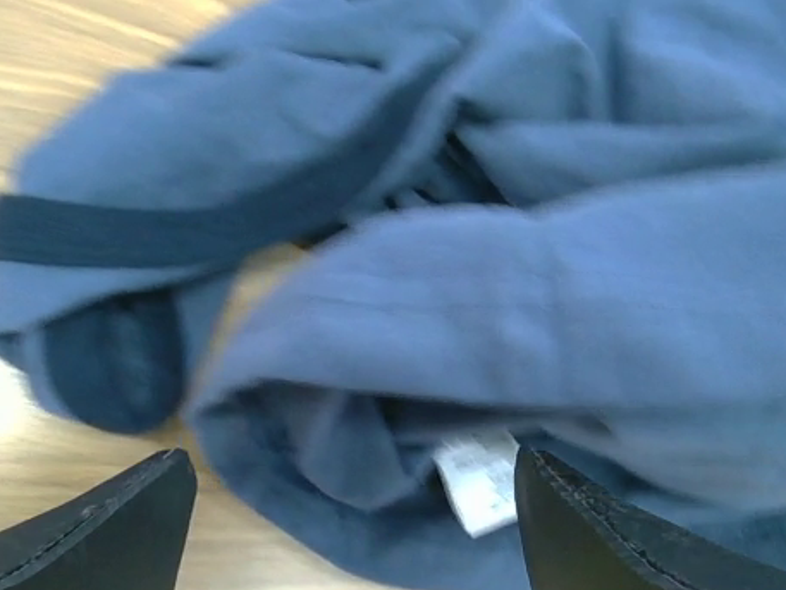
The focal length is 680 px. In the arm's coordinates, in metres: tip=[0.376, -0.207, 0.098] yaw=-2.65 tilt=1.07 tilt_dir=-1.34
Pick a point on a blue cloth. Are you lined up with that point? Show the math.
Blue cloth: at (721, 338)
Going straight down, the gripper lands at: (263, 467)
Error right in the image ≈ 0.067 m
Error up in the image ≈ 0.025 m
Image right, in the arm's axes = (cos(yaw), sin(yaw)) = (cos(-2.65), sin(-2.65)) = (-0.882, -0.472)
Image up, in the arm's axes = (-sin(yaw), cos(yaw)) = (0.472, -0.882)
Move = error right · image right + error up · image up = 0.067 · (-0.882, -0.472) + 0.025 · (0.472, -0.882) = (-0.047, -0.054) m
New position = tip + move = (0.376, -0.207) + (-0.047, -0.054) = (0.329, -0.261) m
Distance to move = √((-0.047)² + (-0.054)²) = 0.072 m
Lined up (within 0.02 m)? 0.072 ≥ 0.02, so no
